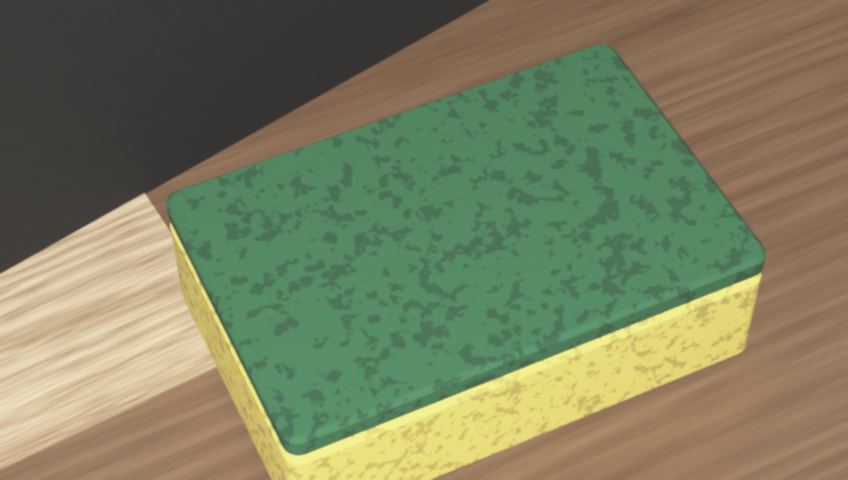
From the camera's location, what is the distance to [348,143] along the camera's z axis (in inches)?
15.05

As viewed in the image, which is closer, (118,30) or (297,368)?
(297,368)

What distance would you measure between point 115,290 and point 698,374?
12.8 cm

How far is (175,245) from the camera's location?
38.0cm

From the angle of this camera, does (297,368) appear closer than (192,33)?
Yes

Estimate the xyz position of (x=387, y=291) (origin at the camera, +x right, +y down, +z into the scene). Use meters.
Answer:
(-0.007, 0.010, 0.358)

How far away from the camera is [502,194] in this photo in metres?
0.373

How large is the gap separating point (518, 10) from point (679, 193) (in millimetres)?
100

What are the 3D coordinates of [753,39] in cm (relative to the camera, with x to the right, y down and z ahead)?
(8.1, -4.9, 44.9)

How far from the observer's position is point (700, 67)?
443 millimetres

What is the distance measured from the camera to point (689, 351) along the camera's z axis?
376 millimetres

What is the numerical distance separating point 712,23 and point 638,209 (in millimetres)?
99

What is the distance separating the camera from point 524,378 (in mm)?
355

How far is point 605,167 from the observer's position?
1.239 ft

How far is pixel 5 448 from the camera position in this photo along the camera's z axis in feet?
1.230

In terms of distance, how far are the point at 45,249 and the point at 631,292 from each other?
0.135m

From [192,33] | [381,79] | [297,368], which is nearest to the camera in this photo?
[297,368]
